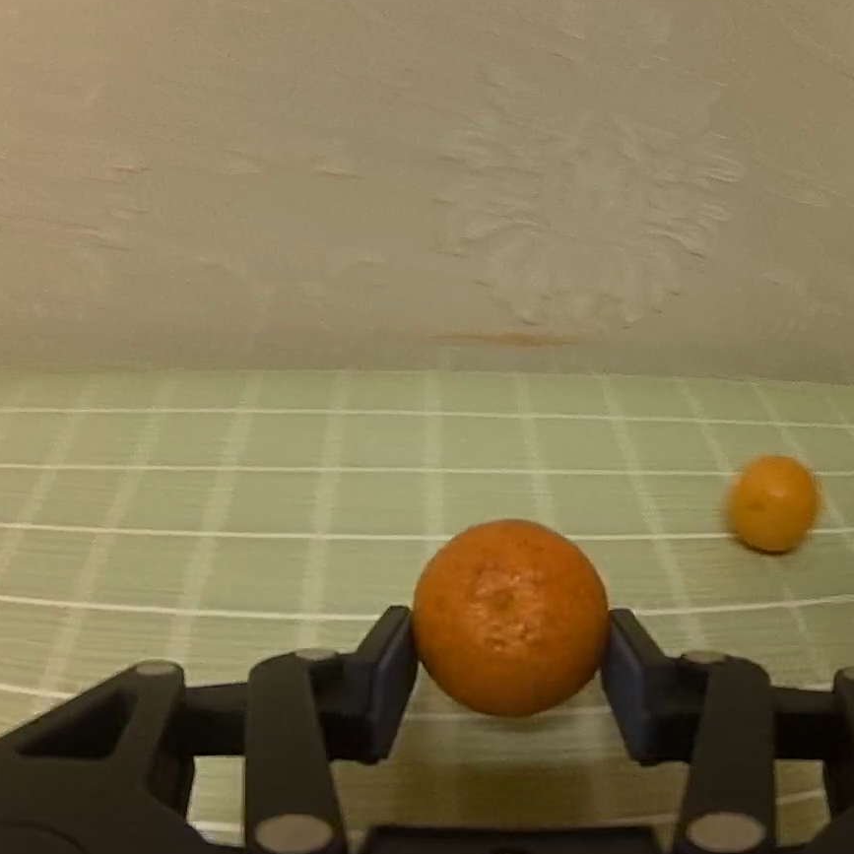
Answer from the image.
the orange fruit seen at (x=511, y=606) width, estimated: 3.9 centimetres
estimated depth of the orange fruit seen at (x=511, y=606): 13.6 centimetres
